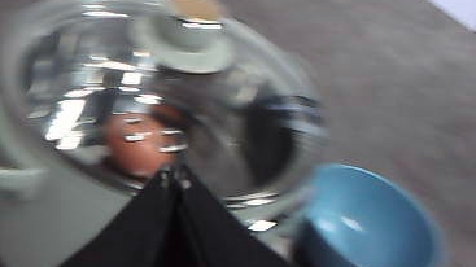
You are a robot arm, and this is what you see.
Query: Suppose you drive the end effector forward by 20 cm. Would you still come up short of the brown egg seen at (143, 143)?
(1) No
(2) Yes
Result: (2) Yes
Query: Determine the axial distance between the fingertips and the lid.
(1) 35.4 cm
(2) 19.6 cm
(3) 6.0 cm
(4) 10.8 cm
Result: (1) 35.4 cm
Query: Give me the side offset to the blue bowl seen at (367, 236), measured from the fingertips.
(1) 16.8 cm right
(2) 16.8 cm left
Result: (1) 16.8 cm right
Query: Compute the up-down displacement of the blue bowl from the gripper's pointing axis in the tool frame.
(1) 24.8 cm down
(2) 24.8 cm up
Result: (1) 24.8 cm down
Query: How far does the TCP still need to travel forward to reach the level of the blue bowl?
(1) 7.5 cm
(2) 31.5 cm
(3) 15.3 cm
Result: (2) 31.5 cm
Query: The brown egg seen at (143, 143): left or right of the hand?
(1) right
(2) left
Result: (2) left
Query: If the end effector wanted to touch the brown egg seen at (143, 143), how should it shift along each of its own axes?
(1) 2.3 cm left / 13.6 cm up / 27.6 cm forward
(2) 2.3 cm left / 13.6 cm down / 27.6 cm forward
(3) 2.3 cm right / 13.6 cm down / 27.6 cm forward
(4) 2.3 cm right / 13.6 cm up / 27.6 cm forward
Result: (2) 2.3 cm left / 13.6 cm down / 27.6 cm forward
